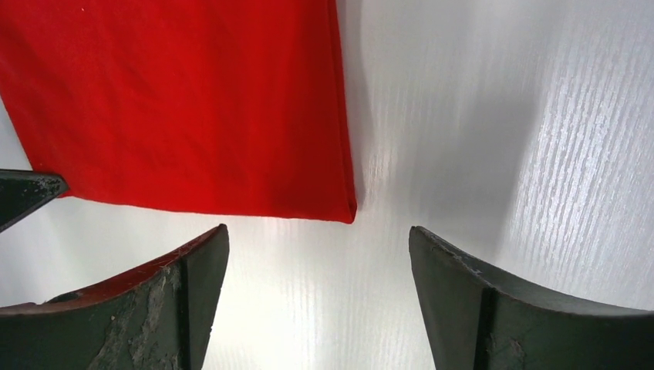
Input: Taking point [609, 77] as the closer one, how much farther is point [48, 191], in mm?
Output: From the viewpoint, point [48, 191] is farther than point [609, 77] by approximately 137 mm.
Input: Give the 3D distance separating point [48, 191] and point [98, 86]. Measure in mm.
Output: The Euclidean distance from point [48, 191] to point [98, 86] measures 105 mm.
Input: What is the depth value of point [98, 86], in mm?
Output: Looking through the camera, point [98, 86] is about 202 mm away.
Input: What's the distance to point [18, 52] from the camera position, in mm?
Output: The depth at point [18, 52] is 221 mm.
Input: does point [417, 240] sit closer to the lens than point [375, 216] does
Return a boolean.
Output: true
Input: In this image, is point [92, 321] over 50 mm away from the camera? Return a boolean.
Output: true
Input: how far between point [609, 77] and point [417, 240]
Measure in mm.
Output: The estimated distance from point [417, 240] to point [609, 77] is 87 mm.
